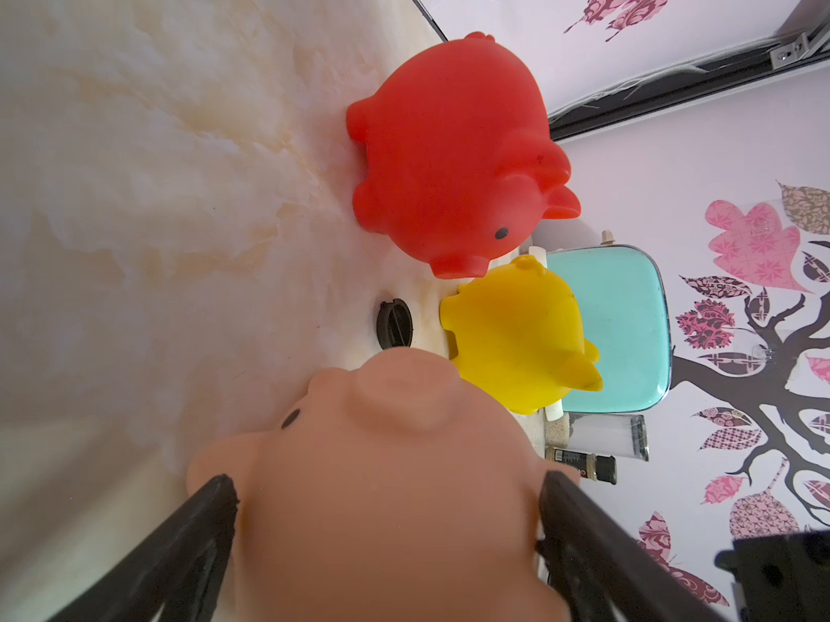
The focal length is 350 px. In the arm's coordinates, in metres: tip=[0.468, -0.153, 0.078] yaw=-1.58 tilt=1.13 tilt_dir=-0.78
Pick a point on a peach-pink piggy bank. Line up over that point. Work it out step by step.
Peach-pink piggy bank: at (382, 484)
Spot straight below the gripper: (382, 494)
Gap right in the picture ≈ -0.009 m
Gap up in the picture ≈ 0.005 m
Picture right, in the arm's axes = (cos(yaw), sin(yaw)) = (cos(-1.58), sin(-1.58)) = (-0.009, -1.000)
Picture up, in the arm's axes = (-sin(yaw), cos(yaw)) = (1.000, -0.009)
Move = gap right * picture right + gap up * picture up = -0.009 * (-0.009, -1.000) + 0.005 * (1.000, -0.009) = (0.005, 0.009) m
Target = tip + move = (0.468, -0.153) + (0.005, 0.009) = (0.473, -0.144) m
Length of the move = sqrt(0.005^2 + 0.009^2) = 0.010 m
Lined up to begin with (within 0.02 m)? 0.010 < 0.02, so yes
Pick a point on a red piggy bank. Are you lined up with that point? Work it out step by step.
Red piggy bank: at (453, 157)
Spot straight below the gripper: (382, 494)
Gap right in the picture ≈ 0.053 m
Gap up in the picture ≈ 0.125 m
Picture right, in the arm's axes = (cos(yaw), sin(yaw)) = (cos(-1.58), sin(-1.58)) = (-0.009, -1.000)
Picture up, in the arm's axes = (-sin(yaw), cos(yaw)) = (1.000, -0.009)
Move = gap right * picture right + gap up * picture up = 0.053 * (-0.009, -1.000) + 0.125 * (1.000, -0.009) = (0.125, -0.054) m
Target = tip + move = (0.468, -0.153) + (0.125, -0.054) = (0.593, -0.207) m
Length of the move = sqrt(0.125^2 + (-0.054)^2) = 0.136 m
Lined up (within 0.02 m)? 0.136 >= 0.02, so no
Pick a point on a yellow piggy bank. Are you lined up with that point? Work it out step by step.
Yellow piggy bank: at (517, 334)
Spot straight below the gripper: (382, 494)
Gap right in the picture ≈ 0.185 m
Gap up in the picture ≈ 0.063 m
Picture right, in the arm's axes = (cos(yaw), sin(yaw)) = (cos(-1.58), sin(-1.58)) = (-0.009, -1.000)
Picture up, in the arm's axes = (-sin(yaw), cos(yaw)) = (1.000, -0.009)
Move = gap right * picture right + gap up * picture up = 0.185 * (-0.009, -1.000) + 0.063 * (1.000, -0.009) = (0.061, -0.186) m
Target = tip + move = (0.468, -0.153) + (0.061, -0.186) = (0.529, -0.339) m
Length of the move = sqrt(0.061^2 + (-0.186)^2) = 0.196 m
Lined up (within 0.02 m)? 0.196 >= 0.02, so no
